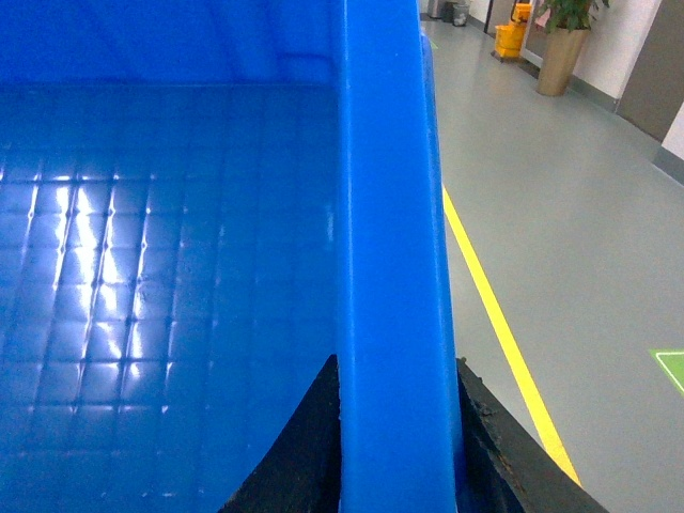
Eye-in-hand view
**Question:** How do the spot at [35, 277] and the spot at [526, 497] compare, which is closer to the camera?
**Answer:** Should be the spot at [526, 497].

**Question:** Which of the spot at [359, 453] and the spot at [31, 140] is the camera farther from?
**Answer:** the spot at [31, 140]

**Question:** Between the spot at [35, 277] and the spot at [359, 453], what's the distance?
**Answer:** Estimated: 24.9cm.

**Question:** Is the spot at [434, 363] farther from the camera than the spot at [74, 257]?
**Answer:** no

**Question:** Looking at this photo, what's the depth of the spot at [439, 289]?
**Answer:** About 7.1cm from the camera.

**Question:** Roughly how far is the spot at [439, 289] from the spot at [74, 257] in the actual scene?
**Answer:** Roughly 24.2cm.

